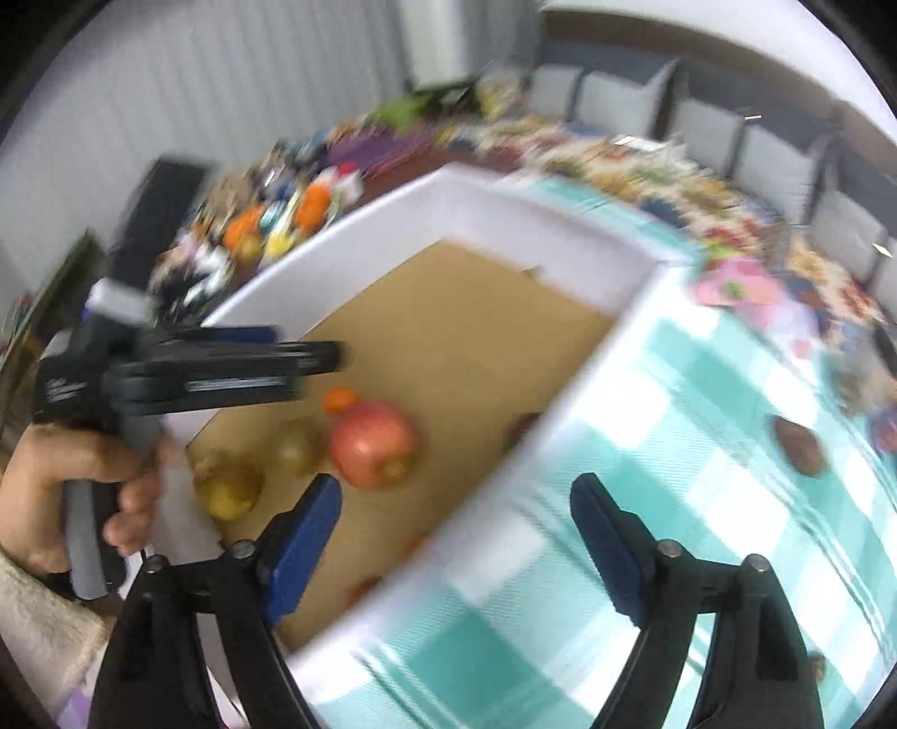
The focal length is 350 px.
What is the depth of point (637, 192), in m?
0.65
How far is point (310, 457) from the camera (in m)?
0.27
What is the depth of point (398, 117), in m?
1.07
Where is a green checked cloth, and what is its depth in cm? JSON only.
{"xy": [701, 460], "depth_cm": 24.5}
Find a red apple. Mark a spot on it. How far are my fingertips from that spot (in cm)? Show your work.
Where the fingertips would meet: pixel (456, 480), depth ≈ 12.9 cm
Red apple: pixel (373, 443), depth ≈ 22.9 cm
Forward = object depth − fingertip depth = 22.9 − 12.9 = 10.0 cm
Right of the fingertips ≈ -5.6 cm
Down from the fingertips ≈ 0.3 cm
Straight-line distance = √(forward² + right² + down²) = √(10.0² + (-5.6)² + 0.3²) = 11.5 cm
